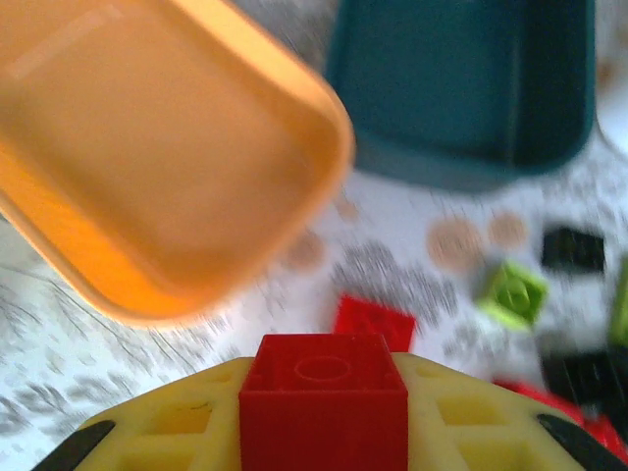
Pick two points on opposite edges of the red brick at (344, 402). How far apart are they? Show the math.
Actual size ~ 2.8 cm
Opposite edges: (239, 402), (407, 402)
Size in pixels = 407 - 239 = 168 px
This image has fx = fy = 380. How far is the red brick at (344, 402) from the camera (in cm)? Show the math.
Depth = focal length * actual size / size in pixels = 380 * 2.8 / 168 = 6.3 cm
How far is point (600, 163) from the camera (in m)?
0.29
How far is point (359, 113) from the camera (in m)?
0.28
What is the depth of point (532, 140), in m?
0.27
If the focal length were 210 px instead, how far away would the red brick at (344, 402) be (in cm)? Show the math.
Depth = focal length * actual size / size in pixels = 210 * 2.8 / 168 = 3.5 cm
